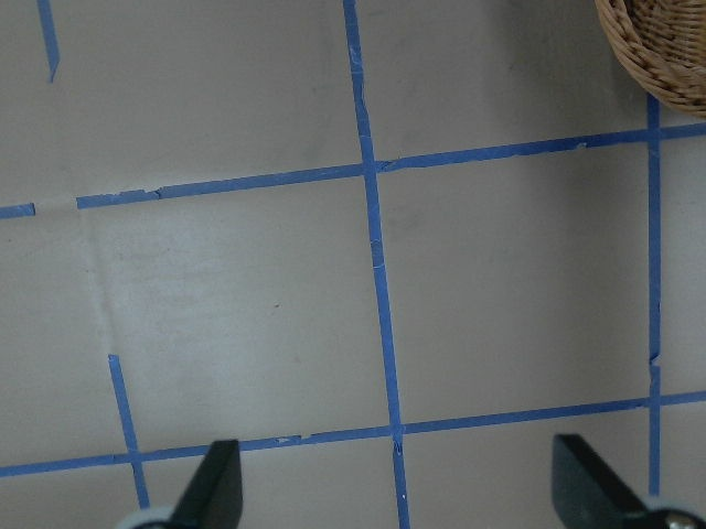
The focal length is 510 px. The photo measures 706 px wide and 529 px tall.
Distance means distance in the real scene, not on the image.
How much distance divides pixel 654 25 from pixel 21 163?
521 millimetres

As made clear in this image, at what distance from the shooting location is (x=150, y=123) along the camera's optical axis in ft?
1.38

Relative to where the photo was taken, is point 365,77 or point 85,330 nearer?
point 365,77

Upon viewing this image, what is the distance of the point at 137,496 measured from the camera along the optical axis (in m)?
0.48

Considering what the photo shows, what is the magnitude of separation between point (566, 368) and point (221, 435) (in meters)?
0.32

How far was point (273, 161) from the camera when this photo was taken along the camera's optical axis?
16.77 inches

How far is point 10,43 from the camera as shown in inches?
16.10

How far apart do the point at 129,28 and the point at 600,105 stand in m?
0.38

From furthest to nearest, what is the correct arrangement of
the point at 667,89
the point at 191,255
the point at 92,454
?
the point at 92,454 → the point at 191,255 → the point at 667,89

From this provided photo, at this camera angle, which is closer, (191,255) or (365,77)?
(365,77)

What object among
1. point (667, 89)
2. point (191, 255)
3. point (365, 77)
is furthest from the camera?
point (191, 255)

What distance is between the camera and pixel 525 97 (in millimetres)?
416

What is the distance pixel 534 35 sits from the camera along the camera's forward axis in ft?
1.34

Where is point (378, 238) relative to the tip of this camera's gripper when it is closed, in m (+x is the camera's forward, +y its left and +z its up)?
(0.278, -0.008, 0.080)

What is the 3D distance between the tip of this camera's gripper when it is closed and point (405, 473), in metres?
0.35

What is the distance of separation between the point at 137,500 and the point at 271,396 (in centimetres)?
16.9

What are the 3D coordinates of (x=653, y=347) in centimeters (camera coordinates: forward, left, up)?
(45.7, -26.6, -7.4)

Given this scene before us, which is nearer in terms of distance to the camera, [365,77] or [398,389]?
[365,77]

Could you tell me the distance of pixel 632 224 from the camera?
1.431ft

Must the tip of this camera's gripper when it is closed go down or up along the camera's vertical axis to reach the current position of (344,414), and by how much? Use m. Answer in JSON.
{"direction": "down", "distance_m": 0.080}

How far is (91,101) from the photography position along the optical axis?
41.7 centimetres

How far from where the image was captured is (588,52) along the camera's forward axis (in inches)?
16.14

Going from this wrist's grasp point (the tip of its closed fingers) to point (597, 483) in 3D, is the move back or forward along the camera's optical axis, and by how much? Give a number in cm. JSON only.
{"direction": "back", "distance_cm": 4.2}

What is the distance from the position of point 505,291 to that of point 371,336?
0.12 meters

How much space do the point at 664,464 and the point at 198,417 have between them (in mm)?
437

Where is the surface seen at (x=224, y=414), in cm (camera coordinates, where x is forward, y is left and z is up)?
(46.9, 12.0, -13.8)

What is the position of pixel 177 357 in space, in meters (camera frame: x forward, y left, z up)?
(0.459, 0.159, -0.083)
